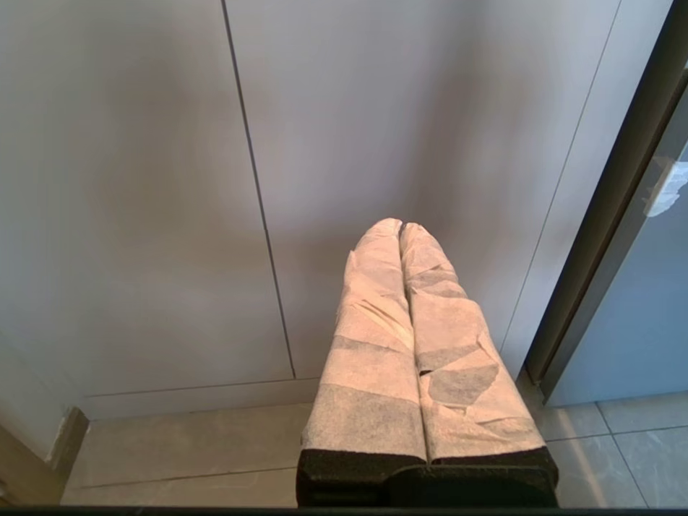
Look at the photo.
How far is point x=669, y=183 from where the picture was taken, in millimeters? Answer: 657 mm
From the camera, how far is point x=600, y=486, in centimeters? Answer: 100.0 cm
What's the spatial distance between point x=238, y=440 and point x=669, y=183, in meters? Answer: 0.956 m
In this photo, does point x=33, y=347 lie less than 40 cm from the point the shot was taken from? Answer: nope
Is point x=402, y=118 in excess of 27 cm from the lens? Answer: yep
